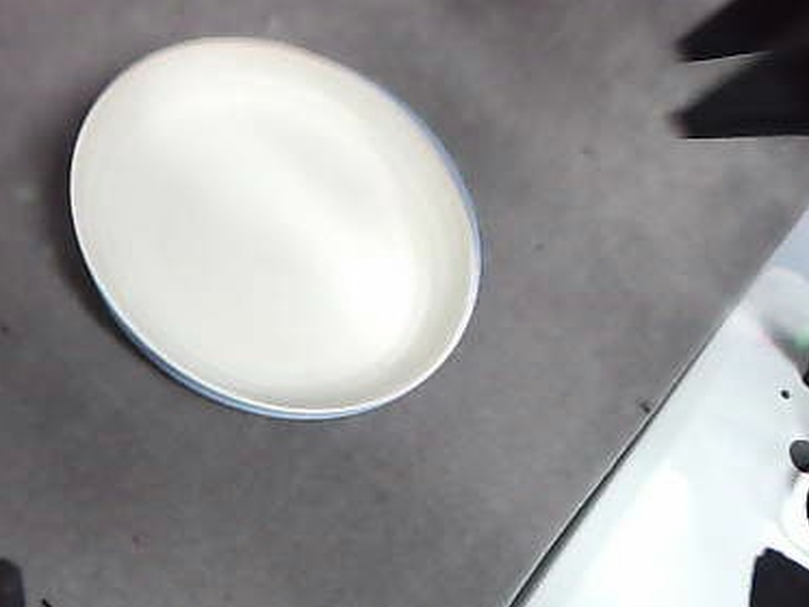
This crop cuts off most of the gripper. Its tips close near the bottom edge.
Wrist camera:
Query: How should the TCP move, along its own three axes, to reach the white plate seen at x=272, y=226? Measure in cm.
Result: It's 6.2 cm to the left, 4.7 cm down and 38.5 cm forward in the gripper's frame.
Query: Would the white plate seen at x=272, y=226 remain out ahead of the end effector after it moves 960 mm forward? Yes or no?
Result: No
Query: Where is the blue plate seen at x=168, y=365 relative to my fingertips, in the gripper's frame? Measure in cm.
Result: In the end effector's own frame, reaching the blue plate seen at x=168, y=365 takes a move of 10.2 cm to the left, 9.2 cm down and 30.6 cm forward.
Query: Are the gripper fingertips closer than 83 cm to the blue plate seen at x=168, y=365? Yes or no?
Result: Yes
